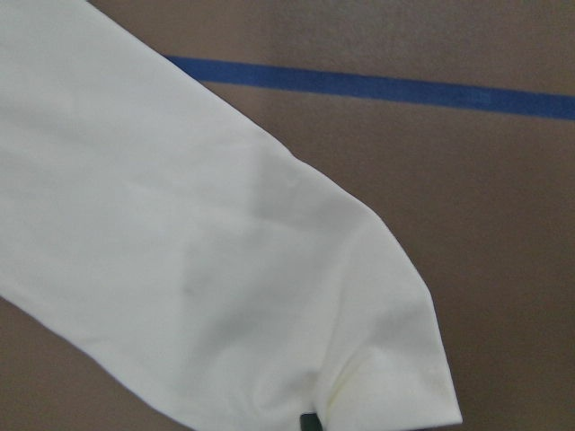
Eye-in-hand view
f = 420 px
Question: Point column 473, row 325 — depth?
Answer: Around 17.4 cm.

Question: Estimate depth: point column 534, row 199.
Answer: Around 17.4 cm.

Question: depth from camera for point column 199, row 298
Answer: Around 18.4 cm.

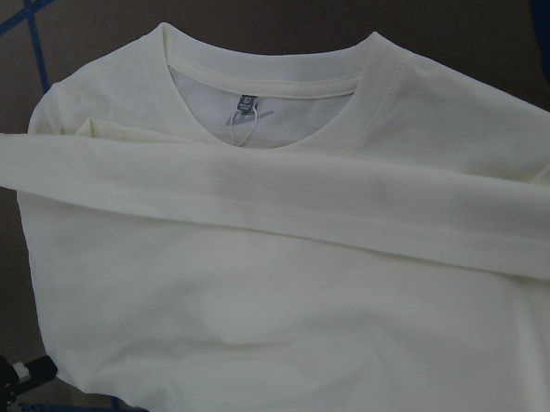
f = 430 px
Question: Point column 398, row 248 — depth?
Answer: Around 27.2 cm.

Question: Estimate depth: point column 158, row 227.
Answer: Around 35.2 cm.

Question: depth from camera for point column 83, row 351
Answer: Around 40.8 cm.

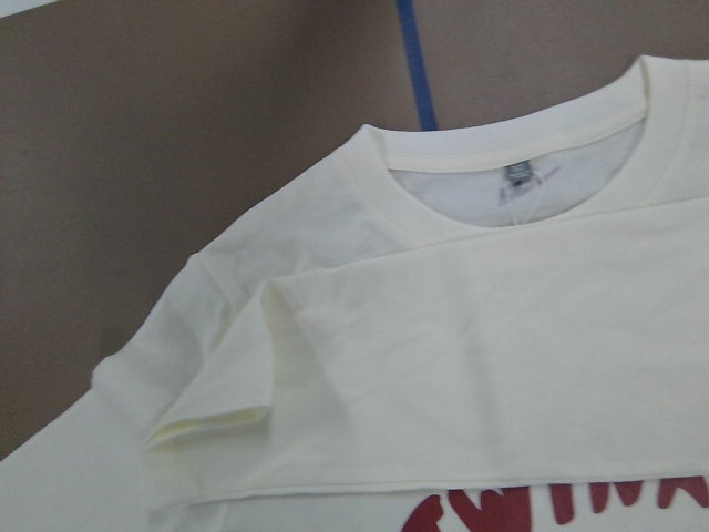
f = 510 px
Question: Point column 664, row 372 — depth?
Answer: Around 26.9 cm.

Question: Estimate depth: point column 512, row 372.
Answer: Around 28.2 cm.

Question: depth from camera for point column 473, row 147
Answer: Around 31.1 cm.

